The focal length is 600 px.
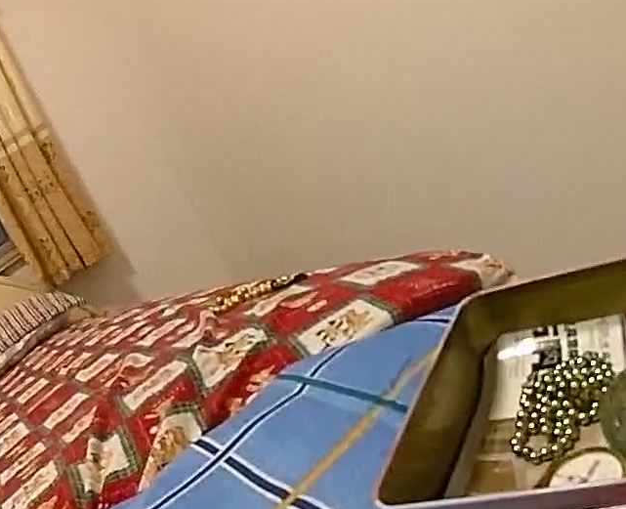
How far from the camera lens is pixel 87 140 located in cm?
232.1

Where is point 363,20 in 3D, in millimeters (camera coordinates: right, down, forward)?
(107, -626, 1500)

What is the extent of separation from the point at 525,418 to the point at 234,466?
0.586ft

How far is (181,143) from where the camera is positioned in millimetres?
2238

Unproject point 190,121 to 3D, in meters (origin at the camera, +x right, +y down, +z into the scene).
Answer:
(-0.454, -0.501, 2.150)

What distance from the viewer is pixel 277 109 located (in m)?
1.863

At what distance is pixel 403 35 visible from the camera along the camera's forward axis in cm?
144.4

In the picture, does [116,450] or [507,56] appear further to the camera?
[507,56]

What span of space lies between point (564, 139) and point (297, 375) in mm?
1104

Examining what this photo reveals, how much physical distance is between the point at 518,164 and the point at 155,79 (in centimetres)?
144.7

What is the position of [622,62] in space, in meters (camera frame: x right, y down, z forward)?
(0.612, -0.443, 1.101)

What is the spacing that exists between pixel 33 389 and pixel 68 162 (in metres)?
1.431

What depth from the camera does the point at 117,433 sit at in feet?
1.661

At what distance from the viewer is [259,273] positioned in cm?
233.8

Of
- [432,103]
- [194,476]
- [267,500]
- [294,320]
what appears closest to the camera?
[267,500]

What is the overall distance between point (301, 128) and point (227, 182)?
484 mm

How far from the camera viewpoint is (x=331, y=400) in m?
0.355

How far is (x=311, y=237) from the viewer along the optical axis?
6.702 ft

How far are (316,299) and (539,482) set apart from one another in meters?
0.415

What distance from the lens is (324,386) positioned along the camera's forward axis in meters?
0.371

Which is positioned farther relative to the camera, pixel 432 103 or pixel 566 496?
pixel 432 103

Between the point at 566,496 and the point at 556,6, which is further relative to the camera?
the point at 556,6

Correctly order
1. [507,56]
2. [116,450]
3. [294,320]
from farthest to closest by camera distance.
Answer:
[507,56], [294,320], [116,450]
